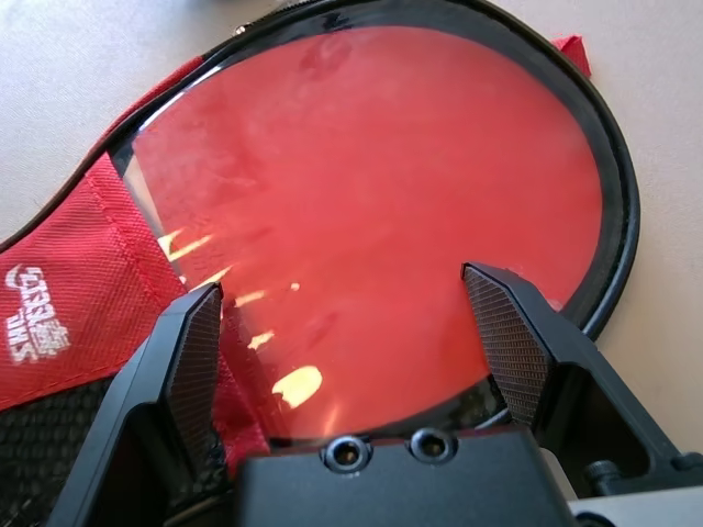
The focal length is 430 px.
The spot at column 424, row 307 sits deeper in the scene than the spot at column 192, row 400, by 0.04m.
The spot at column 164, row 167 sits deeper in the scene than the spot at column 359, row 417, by 0.03m.
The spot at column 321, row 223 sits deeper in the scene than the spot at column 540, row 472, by 0.08m.
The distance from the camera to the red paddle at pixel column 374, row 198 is 0.14m.
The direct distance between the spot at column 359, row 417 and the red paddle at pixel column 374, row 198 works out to 0.07m.
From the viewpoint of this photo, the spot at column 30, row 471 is 0.14m away.
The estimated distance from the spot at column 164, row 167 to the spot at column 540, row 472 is 0.14m.
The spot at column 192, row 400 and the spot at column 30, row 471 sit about 0.09m from each other.
